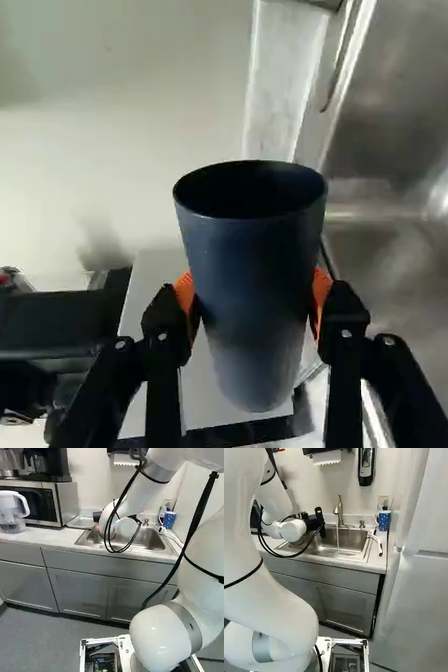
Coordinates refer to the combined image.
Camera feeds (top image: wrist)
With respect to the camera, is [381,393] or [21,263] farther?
[21,263]

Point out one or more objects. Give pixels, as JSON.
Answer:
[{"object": "dark blue cup", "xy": [248, 270]}]

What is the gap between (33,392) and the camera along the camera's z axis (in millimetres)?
546

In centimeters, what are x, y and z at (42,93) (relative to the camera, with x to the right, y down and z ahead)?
(-28.5, -20.5, 42.8)

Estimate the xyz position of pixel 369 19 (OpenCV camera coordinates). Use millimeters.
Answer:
(144, -204, 234)

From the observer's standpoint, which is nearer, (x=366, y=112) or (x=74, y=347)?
(x=366, y=112)

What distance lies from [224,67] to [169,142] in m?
0.164

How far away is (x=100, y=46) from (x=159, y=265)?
15.54 inches

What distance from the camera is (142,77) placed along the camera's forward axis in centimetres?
41.4

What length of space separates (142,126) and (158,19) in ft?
0.533

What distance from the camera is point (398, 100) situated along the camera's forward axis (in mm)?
279

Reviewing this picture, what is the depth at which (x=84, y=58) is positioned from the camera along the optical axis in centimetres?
39.4

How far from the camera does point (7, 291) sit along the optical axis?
58.5 cm

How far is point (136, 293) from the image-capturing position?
52.0cm

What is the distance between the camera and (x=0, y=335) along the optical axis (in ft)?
1.634

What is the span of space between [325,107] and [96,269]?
0.721 m

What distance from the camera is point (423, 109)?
0.919 feet

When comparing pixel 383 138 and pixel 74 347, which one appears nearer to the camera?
pixel 383 138
